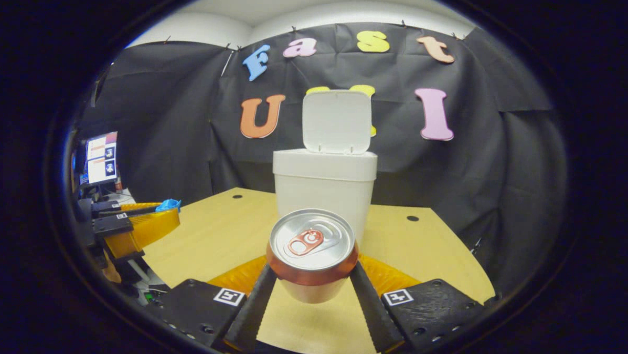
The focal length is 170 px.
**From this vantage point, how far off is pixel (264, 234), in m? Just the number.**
0.496

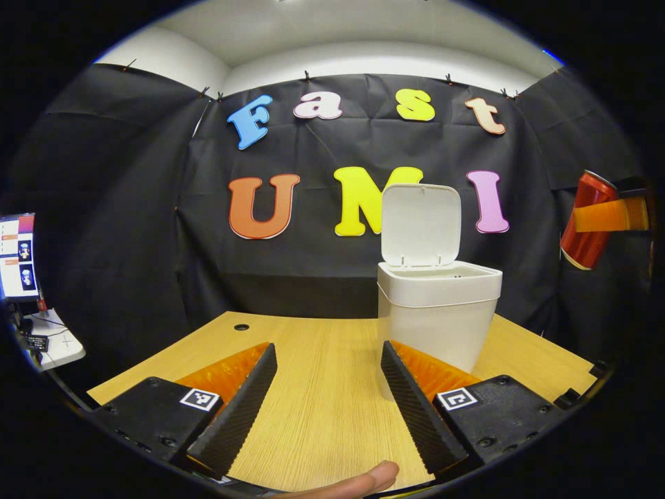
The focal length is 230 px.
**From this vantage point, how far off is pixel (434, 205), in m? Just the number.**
0.430

